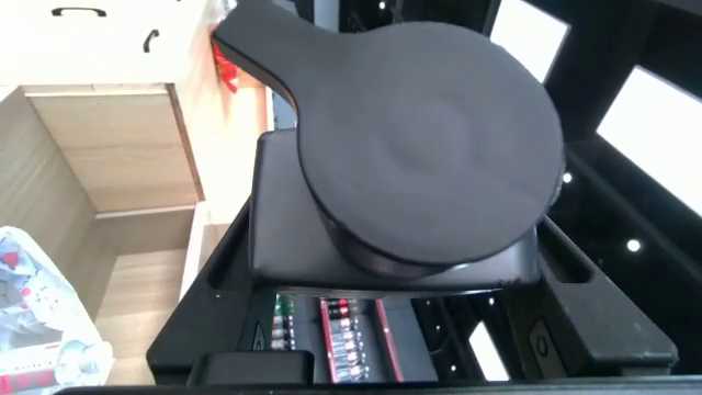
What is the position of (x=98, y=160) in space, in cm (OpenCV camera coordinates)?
(-55.0, -7.6, 78.9)

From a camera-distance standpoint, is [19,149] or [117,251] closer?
[19,149]

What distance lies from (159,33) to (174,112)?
1.264 feet

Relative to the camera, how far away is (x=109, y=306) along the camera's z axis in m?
0.825

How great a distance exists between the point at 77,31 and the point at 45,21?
6.18 inches

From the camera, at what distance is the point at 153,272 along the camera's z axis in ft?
2.994

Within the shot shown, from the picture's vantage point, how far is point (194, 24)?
1.058 m

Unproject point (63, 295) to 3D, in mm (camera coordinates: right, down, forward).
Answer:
(-470, 166, 590)

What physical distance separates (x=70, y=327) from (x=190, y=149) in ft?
1.335

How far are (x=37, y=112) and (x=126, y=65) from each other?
0.195m

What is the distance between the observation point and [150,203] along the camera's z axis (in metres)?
0.881

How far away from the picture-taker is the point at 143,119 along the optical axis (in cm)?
75.3

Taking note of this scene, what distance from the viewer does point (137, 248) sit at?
940 mm

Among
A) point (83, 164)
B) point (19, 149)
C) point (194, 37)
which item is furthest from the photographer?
point (194, 37)

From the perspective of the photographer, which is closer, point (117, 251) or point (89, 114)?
point (89, 114)

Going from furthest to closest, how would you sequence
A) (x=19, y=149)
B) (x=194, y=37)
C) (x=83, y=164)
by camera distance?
(x=194, y=37)
(x=83, y=164)
(x=19, y=149)

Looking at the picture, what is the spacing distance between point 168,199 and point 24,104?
321 mm

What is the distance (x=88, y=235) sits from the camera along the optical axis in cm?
81.7

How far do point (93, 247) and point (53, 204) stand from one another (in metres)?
0.154

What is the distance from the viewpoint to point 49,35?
0.925 metres

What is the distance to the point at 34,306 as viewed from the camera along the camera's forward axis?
56.7 cm

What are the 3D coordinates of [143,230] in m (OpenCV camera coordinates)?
(-0.521, 0.091, 0.912)

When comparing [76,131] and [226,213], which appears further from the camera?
[226,213]
